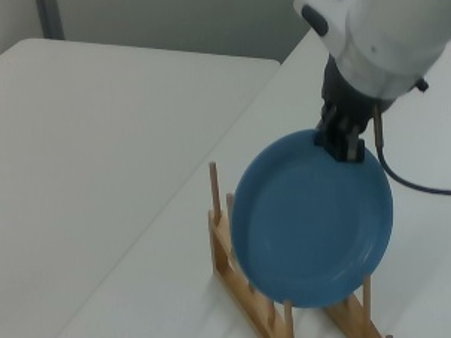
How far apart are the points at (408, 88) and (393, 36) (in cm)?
9.3
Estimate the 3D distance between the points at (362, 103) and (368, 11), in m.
0.12
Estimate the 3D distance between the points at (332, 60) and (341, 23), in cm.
6.5
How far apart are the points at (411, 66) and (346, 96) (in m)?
0.09
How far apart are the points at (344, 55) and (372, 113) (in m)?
0.09
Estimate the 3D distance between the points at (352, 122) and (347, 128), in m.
0.009
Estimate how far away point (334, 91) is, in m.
0.84
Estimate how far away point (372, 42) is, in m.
0.74
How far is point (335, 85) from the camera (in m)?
0.84
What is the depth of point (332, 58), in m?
0.84
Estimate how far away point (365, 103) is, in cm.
83.4
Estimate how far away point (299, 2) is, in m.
0.80
